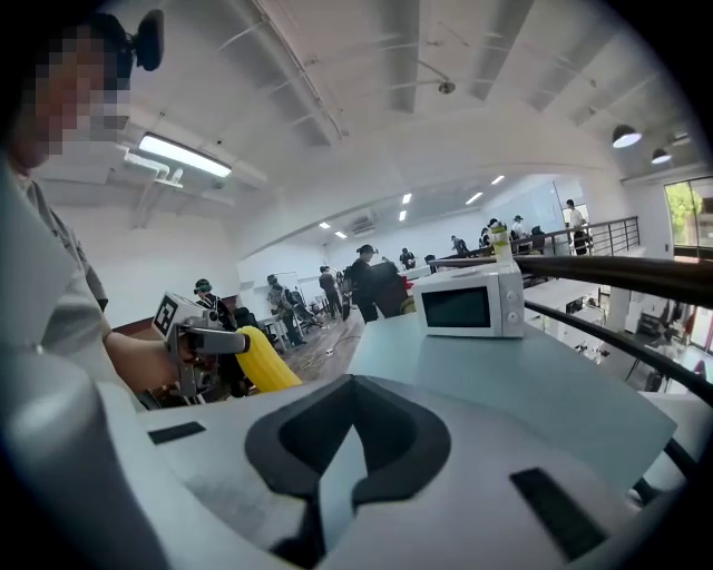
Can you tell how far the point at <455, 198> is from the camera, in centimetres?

around 506.1 cm

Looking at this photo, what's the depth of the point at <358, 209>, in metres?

around 2.484 m

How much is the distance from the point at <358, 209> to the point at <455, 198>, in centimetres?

around 471.8 cm

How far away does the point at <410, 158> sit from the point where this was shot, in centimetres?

around 208.1 cm

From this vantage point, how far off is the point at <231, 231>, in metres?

around 2.860 m

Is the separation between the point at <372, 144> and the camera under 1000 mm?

no

